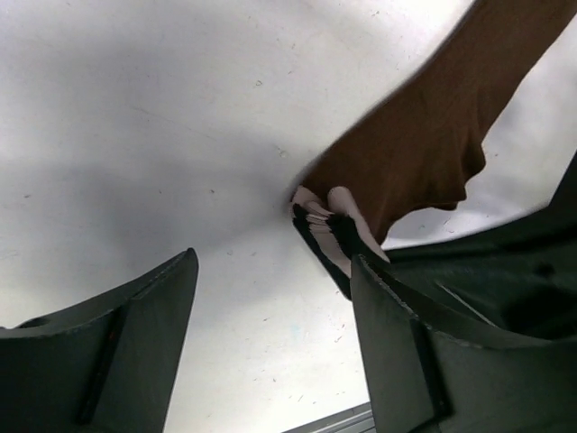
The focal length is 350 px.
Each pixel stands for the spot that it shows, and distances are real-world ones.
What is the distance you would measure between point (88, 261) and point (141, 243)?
0.068 feet

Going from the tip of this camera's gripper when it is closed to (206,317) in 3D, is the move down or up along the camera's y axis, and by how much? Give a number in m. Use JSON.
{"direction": "down", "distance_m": 0.035}

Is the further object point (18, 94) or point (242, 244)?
point (242, 244)

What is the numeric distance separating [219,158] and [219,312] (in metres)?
0.089

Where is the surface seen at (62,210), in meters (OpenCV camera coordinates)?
(-0.080, -0.003, 0.124)

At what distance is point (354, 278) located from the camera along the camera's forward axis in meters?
0.142

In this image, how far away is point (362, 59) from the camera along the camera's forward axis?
15.8cm

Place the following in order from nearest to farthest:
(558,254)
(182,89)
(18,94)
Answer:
(18,94) → (182,89) → (558,254)

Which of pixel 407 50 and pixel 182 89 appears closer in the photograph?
pixel 182 89

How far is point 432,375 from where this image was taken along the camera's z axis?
6.5 centimetres

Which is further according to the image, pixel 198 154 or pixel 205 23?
pixel 198 154

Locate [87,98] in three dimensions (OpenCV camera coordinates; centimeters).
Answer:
(-6.4, -3.8, 11.1)

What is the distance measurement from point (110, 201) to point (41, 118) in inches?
1.40

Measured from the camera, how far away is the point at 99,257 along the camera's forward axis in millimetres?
140

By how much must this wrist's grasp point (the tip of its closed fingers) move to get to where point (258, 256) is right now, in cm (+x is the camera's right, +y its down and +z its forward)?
(-0.9, 0.2, 3.7)

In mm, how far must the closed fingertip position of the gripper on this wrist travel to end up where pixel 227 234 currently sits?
31

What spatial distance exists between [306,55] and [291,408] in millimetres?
274

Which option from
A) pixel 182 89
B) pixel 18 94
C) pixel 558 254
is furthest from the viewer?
pixel 558 254

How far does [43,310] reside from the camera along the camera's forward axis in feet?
0.456

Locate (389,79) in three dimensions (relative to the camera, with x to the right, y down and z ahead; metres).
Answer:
(0.050, -0.068, 0.172)

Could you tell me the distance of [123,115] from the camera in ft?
0.391

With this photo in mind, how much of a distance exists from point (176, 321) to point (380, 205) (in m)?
0.135

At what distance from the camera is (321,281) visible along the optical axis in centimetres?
22.7

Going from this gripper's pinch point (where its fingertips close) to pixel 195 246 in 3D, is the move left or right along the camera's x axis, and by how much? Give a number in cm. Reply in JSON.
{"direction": "left", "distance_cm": 3.6}

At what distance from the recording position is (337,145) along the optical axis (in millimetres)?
174

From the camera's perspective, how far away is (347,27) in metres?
0.146

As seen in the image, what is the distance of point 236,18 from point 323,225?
0.096 metres
